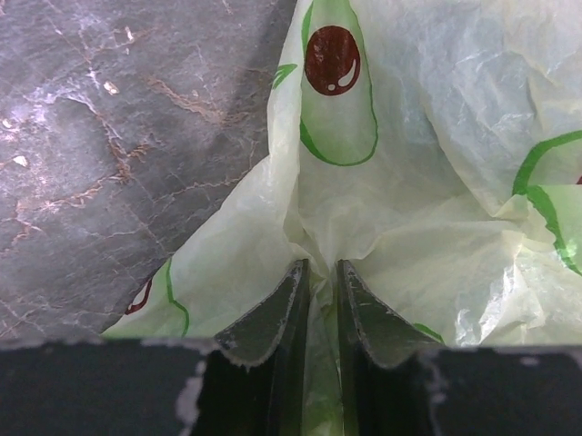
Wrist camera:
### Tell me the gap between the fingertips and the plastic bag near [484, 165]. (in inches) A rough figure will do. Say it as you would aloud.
three inches

